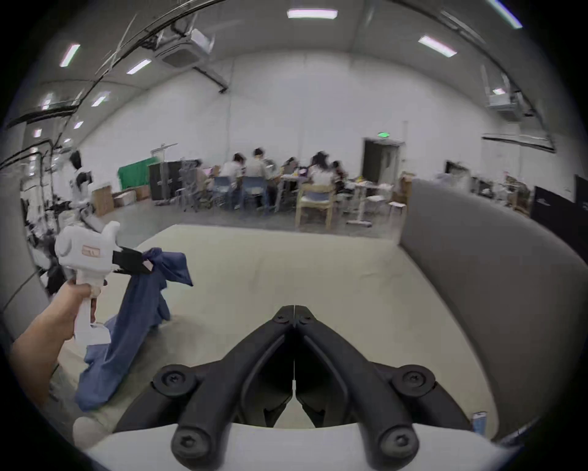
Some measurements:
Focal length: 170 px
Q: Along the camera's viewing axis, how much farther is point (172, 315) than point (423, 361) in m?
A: 0.16m
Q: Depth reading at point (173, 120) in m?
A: 5.02m
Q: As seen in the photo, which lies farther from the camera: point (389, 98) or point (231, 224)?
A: Point (389, 98)
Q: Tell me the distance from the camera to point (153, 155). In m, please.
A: 5.66m
